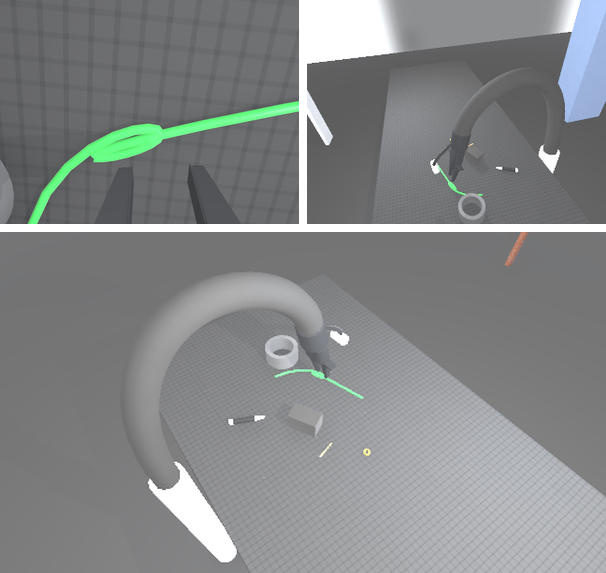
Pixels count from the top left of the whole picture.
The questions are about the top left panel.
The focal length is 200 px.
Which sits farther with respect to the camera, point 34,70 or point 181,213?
point 181,213

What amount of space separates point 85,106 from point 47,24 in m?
0.051

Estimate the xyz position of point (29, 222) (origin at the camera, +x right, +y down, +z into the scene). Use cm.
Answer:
(-8.6, 8.0, 14.7)

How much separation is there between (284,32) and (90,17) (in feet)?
0.361

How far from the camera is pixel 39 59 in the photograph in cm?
12.2

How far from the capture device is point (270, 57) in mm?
119

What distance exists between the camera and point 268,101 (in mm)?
125

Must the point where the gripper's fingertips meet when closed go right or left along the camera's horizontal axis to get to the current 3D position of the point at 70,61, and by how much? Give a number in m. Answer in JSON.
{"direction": "left", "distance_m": 0.053}

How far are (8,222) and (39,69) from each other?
121 mm

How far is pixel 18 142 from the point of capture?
13.7 centimetres

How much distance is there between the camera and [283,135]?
0.131m

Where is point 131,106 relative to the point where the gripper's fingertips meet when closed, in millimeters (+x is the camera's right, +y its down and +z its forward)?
(-17, -36, 23)

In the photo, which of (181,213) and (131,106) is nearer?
(131,106)

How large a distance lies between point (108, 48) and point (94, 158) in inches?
2.72

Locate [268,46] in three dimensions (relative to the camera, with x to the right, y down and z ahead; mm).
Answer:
(68, -37, 117)

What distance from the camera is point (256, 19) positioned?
0.372ft

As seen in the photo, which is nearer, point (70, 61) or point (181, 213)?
point (70, 61)

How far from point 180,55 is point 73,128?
0.269ft

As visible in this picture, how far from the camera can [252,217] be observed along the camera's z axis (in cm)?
14.8

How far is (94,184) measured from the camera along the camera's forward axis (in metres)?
0.144

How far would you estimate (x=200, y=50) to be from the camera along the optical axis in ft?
0.388

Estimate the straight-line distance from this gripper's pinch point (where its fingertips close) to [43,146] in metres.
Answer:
0.084

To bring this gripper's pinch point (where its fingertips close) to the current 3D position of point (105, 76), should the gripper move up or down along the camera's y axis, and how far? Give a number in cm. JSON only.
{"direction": "up", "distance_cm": 5.4}

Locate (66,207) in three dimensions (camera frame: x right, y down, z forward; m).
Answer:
(-0.061, 0.070, 0.149)

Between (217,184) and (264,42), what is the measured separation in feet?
0.311
